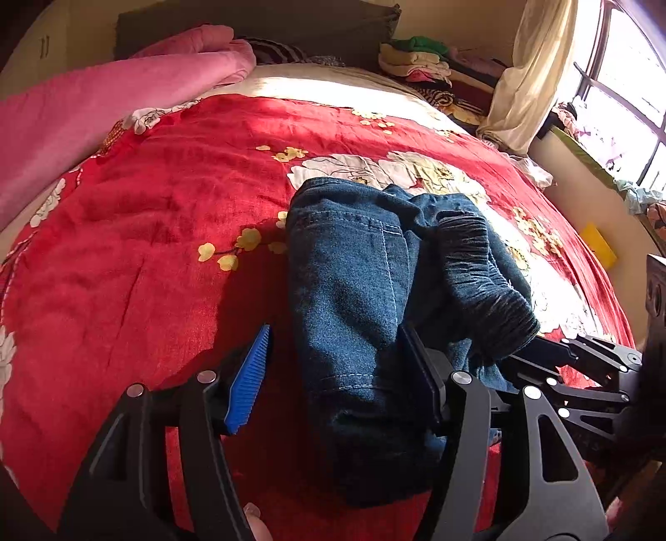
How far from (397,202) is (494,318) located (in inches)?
3.79

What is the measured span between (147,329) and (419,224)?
0.184m

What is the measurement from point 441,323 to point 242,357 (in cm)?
9.6

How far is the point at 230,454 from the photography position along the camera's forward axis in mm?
94

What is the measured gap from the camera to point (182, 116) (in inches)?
13.30

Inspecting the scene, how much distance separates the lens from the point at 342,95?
2.030ft

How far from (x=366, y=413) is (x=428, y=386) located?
0.027 m

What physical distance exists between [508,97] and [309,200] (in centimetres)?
185.5

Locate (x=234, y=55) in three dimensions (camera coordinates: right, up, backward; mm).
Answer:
(-330, 710, -598)

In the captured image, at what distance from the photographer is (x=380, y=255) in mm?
131

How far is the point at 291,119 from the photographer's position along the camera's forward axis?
0.367 meters

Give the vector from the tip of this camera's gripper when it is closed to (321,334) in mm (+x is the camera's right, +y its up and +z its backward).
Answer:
(-4, 6, 27)

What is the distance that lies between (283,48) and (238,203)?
5.067ft

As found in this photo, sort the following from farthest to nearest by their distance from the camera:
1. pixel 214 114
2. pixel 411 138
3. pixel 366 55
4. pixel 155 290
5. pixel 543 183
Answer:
pixel 366 55, pixel 543 183, pixel 411 138, pixel 214 114, pixel 155 290

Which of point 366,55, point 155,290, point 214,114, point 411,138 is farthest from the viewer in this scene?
point 366,55

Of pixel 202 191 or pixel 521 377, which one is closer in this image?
pixel 521 377

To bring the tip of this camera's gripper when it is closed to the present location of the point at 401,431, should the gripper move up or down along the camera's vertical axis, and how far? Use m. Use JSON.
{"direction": "down", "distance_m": 0.028}

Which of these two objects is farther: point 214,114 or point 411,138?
point 411,138

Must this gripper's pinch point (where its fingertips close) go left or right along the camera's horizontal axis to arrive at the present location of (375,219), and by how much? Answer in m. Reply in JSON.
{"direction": "right", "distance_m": 0.025}

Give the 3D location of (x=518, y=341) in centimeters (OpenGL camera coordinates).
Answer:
(9.9, -4.1, -10.6)

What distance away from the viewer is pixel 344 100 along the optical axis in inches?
22.50

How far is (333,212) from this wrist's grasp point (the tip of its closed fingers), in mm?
68

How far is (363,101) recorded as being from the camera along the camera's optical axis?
1.986ft

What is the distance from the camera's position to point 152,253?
6.28 inches

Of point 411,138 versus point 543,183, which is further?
point 543,183

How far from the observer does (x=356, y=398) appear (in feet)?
0.282

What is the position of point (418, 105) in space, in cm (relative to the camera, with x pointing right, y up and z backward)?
(30.9, 57.7, -75.9)
